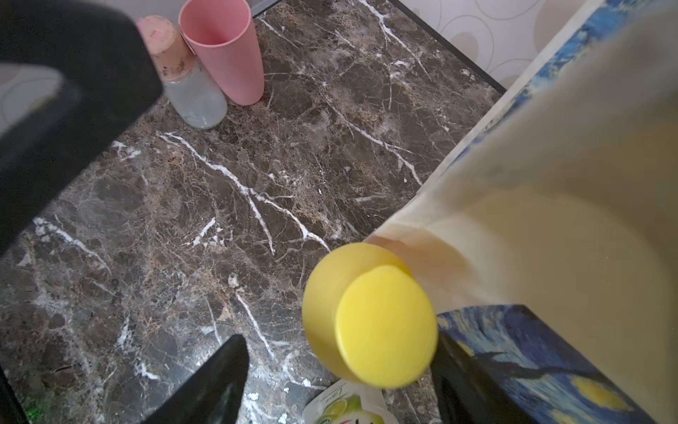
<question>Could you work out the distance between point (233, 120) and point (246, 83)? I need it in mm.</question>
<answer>59</answer>
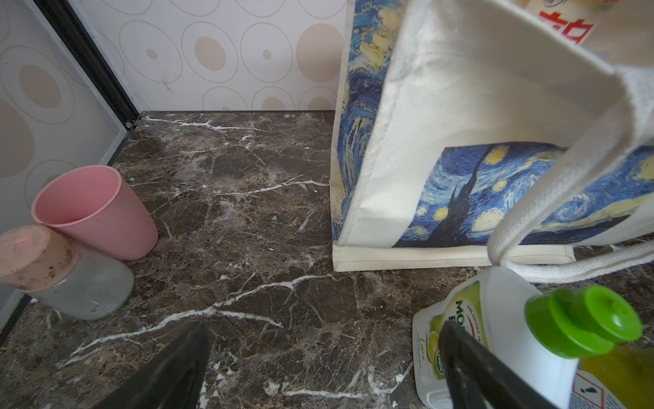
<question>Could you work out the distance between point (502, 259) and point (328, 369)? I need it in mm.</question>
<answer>201</answer>
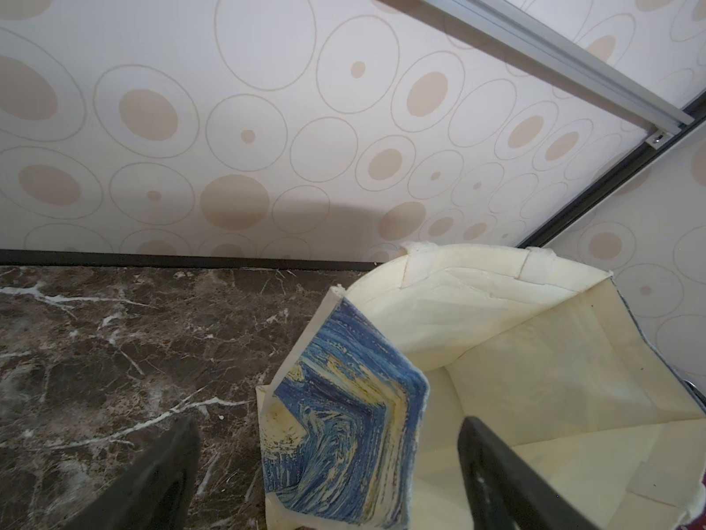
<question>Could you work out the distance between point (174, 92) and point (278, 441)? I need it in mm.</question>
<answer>401</answer>
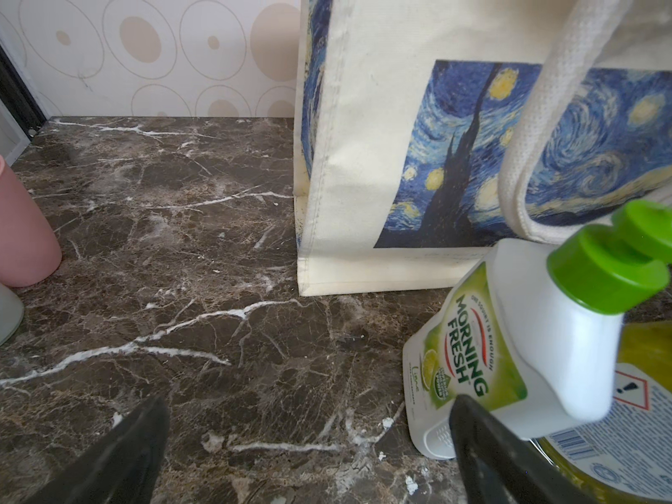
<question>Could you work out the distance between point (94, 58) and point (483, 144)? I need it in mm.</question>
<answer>578</answer>
